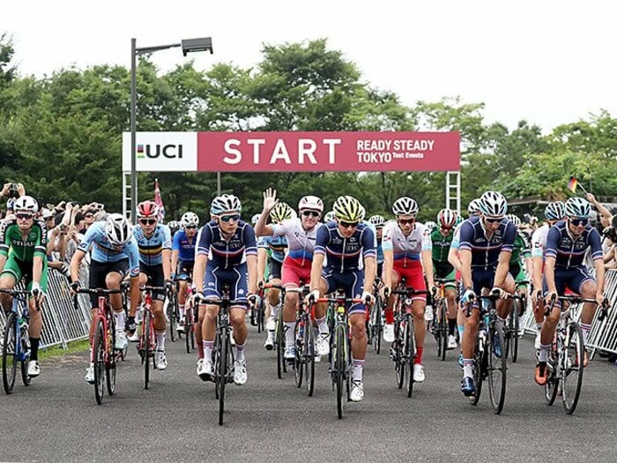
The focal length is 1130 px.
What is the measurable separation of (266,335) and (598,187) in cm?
4026

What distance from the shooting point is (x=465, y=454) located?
28.2 feet

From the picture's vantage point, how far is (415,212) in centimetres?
1420

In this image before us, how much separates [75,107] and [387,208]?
63.6 ft

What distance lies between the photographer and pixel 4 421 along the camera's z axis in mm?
10023

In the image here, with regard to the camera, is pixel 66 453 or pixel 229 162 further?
pixel 229 162

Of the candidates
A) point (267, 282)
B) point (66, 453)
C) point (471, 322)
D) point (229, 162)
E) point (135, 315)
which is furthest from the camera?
point (229, 162)

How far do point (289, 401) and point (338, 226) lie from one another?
1.89 m

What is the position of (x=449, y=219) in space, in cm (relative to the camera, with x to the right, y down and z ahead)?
(211, -19, 1694)

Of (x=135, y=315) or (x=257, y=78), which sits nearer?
(x=135, y=315)

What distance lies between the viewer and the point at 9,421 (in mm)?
10086

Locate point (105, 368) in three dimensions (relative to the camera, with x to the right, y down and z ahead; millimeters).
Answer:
(-2104, 1415, 11680)

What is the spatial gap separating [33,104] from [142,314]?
6876cm

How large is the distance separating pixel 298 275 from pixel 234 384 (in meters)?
2.77

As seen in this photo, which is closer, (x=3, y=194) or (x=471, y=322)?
(x=471, y=322)

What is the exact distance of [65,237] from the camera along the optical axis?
19109 mm

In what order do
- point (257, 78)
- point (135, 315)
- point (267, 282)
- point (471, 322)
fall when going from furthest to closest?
point (257, 78) > point (267, 282) > point (135, 315) > point (471, 322)

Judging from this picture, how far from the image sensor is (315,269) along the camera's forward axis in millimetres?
10859

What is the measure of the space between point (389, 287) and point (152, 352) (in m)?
3.50

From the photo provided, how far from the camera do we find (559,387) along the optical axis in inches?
466

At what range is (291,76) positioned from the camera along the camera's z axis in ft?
247

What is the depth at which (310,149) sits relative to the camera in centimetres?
3694

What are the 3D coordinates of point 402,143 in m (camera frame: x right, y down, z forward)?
(3.10, -2.91, 37.25)
